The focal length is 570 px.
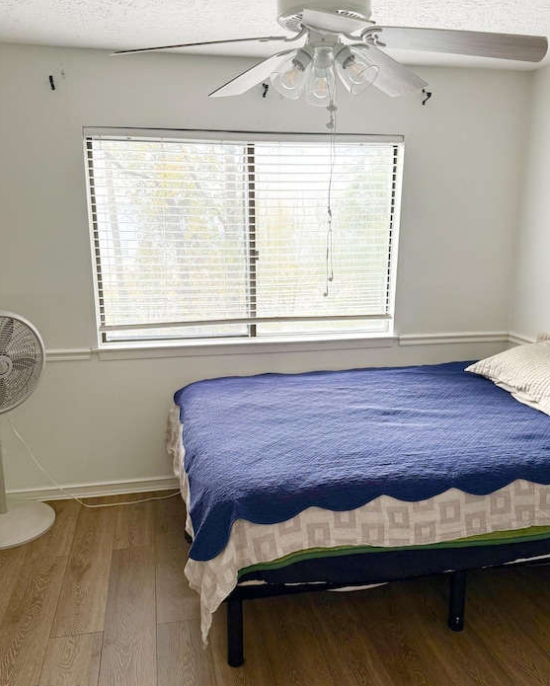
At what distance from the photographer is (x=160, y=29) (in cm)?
257

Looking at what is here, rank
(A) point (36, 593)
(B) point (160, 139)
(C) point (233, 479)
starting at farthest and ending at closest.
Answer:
(B) point (160, 139) > (A) point (36, 593) > (C) point (233, 479)

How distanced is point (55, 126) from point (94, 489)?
197cm

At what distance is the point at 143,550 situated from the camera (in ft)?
8.88

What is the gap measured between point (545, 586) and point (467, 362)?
4.69 ft

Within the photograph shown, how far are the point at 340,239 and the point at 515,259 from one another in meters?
1.16

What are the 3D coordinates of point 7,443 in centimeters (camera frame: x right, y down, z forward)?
(-146, 55, 310)

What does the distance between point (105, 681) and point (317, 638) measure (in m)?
0.76

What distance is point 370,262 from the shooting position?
343 cm

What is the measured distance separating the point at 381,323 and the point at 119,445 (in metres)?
1.74

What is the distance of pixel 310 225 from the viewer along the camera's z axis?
10.8 feet

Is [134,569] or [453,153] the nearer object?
[134,569]

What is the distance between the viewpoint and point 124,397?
3.20 m

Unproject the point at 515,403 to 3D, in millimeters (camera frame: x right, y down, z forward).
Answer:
(1190, 297, 2827)

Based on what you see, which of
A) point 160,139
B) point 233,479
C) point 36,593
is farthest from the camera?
point 160,139

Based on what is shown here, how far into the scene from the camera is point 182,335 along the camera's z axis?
3.29m

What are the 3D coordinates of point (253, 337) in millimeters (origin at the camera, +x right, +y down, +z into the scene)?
(-130, -36, 3403)

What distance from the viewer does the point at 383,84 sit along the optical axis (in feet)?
6.09

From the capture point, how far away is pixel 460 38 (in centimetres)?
158

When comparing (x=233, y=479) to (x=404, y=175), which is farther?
(x=404, y=175)

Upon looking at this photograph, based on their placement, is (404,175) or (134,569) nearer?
(134,569)

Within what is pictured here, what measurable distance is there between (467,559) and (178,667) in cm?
109

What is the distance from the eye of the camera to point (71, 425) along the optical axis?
316cm
